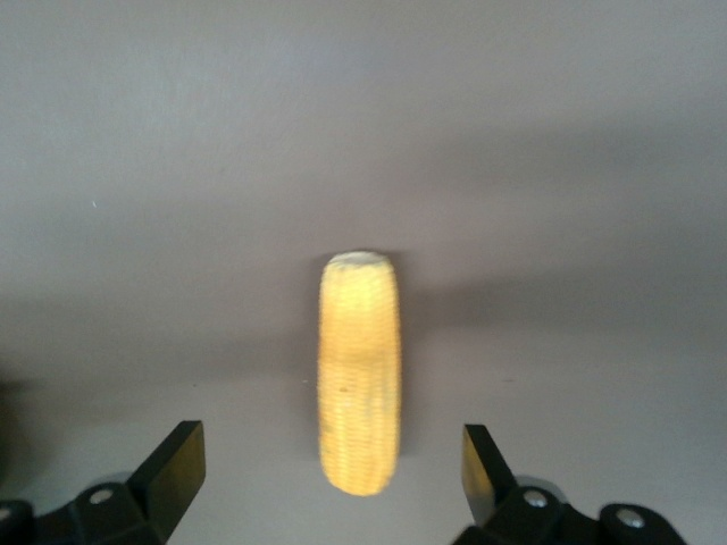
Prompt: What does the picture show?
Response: A yellow ear of corn lies on a plain grey surface, with two dark gripper jaws at the bottom edge of the view.

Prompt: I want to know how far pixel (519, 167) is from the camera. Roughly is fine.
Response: 245 millimeters

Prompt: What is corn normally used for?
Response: Corn is normally used as food.

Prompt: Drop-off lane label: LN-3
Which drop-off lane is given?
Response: The drop-off lane is LN-3.

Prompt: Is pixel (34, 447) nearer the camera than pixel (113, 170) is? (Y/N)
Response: N

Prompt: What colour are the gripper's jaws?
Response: The gripper's jaws are mostly black.

